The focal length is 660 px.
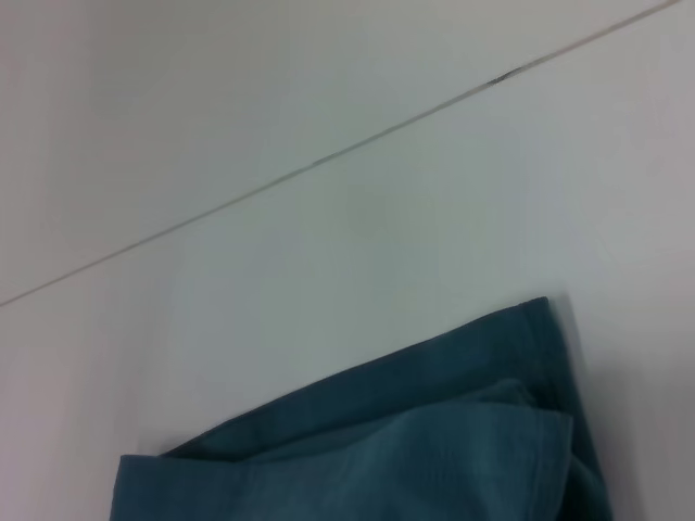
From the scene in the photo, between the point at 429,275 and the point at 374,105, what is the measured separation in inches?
4.51

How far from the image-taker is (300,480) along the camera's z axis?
284mm

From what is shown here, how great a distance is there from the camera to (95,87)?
0.602 meters

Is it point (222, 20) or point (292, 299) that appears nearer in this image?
point (292, 299)

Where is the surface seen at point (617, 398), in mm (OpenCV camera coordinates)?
(92, 48, 232)

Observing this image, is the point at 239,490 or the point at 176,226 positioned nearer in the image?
the point at 239,490

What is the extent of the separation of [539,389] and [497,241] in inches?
2.74

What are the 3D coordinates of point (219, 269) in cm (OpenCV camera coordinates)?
(-8.1, 0.4, 40.0)

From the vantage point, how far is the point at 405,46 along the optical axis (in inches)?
14.36

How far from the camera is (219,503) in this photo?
31.5 centimetres

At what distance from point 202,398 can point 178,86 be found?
0.258m

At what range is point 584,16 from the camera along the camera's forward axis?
0.297 meters

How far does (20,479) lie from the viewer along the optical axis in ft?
1.500

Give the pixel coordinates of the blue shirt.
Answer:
[434,435]

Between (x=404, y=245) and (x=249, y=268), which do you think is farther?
(x=249, y=268)

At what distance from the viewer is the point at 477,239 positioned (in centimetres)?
29.2

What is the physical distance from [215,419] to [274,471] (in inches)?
2.60

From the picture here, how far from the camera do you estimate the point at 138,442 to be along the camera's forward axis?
0.388m
